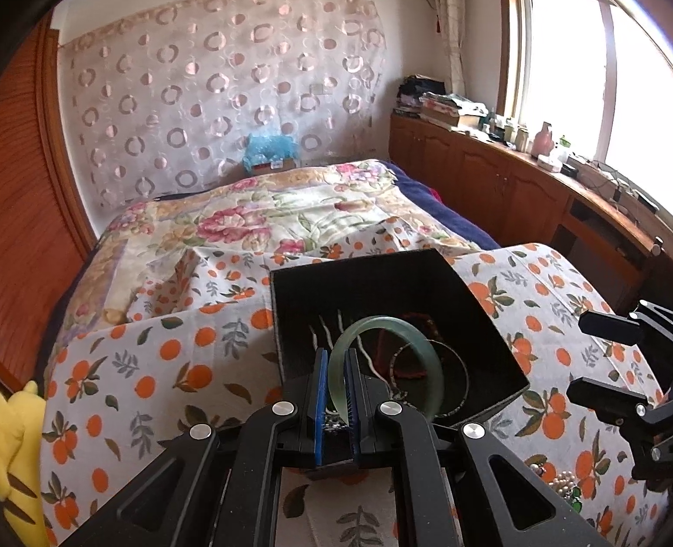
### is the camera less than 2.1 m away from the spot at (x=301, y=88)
yes

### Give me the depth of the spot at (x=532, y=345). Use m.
0.193

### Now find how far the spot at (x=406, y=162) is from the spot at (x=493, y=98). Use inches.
34.9

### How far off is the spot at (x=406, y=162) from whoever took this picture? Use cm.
192.7

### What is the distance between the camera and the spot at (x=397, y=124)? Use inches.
73.3

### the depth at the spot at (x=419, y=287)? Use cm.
20.9

